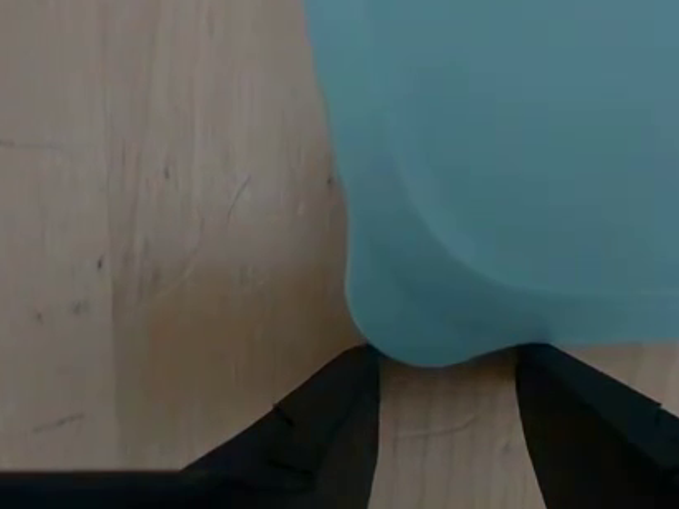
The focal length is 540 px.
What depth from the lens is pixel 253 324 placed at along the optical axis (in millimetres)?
103

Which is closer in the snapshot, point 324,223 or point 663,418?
point 663,418

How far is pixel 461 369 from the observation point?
10.2 centimetres

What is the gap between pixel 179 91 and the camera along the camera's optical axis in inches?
3.96

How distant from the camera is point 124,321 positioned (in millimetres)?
105

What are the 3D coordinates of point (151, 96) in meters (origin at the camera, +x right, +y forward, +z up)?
(-0.034, 0.101, 0.028)

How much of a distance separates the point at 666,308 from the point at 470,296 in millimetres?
37

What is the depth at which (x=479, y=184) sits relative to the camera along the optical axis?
92 mm

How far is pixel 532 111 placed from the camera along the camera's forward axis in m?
0.090

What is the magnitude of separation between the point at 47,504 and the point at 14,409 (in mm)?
84

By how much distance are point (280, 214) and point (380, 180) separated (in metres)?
0.021

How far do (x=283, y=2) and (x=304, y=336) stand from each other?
61mm

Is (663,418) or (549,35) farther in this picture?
(549,35)

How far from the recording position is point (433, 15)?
0.090m

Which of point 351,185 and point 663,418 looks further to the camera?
point 351,185

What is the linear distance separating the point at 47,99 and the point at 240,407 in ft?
0.218

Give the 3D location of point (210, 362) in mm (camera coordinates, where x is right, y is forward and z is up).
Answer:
(-24, 104, -21)

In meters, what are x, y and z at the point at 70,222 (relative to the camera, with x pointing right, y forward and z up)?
(-0.049, 0.104, 0.006)

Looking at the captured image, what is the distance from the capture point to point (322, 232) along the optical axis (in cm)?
10.1

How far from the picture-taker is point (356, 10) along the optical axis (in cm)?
9.2
